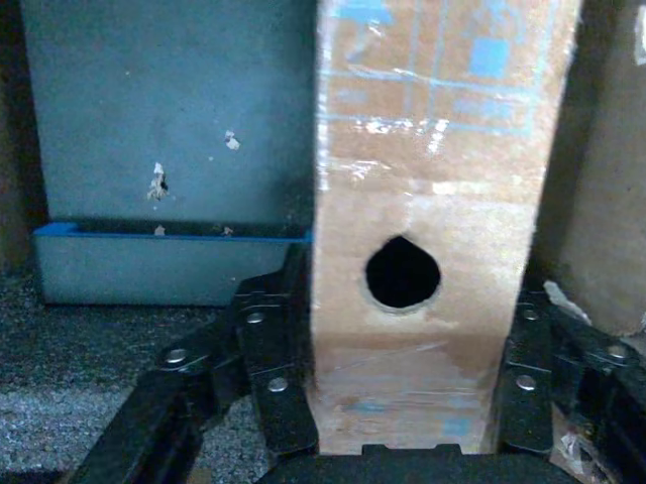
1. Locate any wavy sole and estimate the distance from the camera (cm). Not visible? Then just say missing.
missing
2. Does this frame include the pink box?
No
